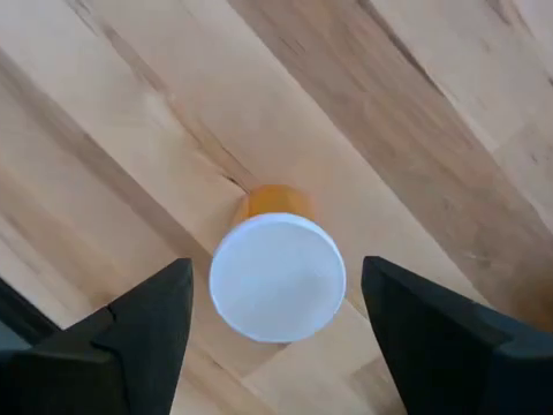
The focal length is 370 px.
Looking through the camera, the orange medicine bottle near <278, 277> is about 12.1 centimetres away.
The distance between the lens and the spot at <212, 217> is 18.6 centimetres.
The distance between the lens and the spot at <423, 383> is 7.9 centimetres.
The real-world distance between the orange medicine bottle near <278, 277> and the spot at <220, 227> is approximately 7.4 centimetres.
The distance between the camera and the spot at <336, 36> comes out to 16.5 centimetres.
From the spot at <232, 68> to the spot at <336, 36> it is 4.8 centimetres.
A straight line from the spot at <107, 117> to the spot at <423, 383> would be 16.4 centimetres long.
